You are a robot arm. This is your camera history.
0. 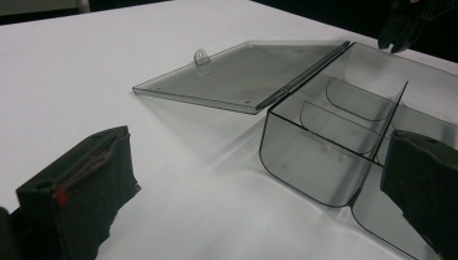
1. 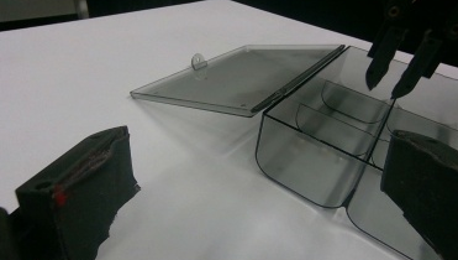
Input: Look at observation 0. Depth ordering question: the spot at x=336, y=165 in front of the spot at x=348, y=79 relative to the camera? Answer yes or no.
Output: Yes.
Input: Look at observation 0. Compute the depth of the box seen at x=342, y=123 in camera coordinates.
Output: 227 millimeters.
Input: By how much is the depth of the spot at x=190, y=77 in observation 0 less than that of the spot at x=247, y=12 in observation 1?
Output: 245 millimeters.
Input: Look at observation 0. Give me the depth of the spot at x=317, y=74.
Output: 203 millimeters.
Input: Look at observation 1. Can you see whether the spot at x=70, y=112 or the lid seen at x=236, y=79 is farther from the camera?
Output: The lid seen at x=236, y=79.
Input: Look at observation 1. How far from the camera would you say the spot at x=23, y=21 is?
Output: 1400 millimeters.
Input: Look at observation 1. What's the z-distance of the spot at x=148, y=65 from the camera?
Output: 284 millimeters.
